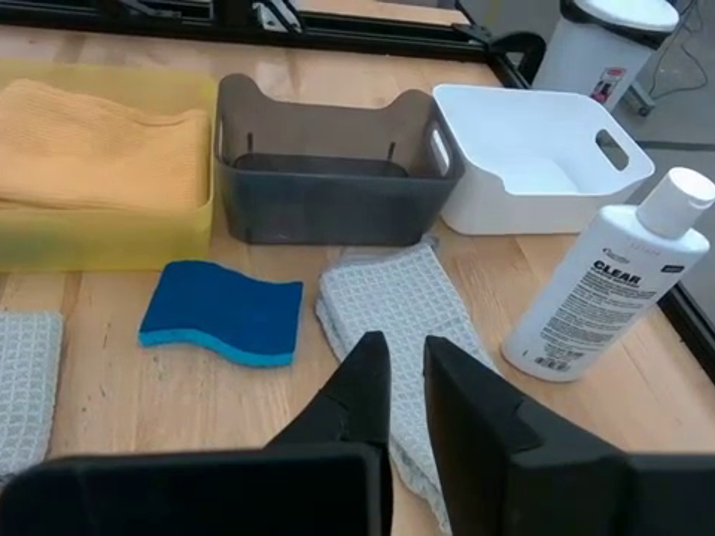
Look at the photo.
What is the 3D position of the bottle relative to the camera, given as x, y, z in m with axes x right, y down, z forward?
(0.153, -0.014, 0.266)

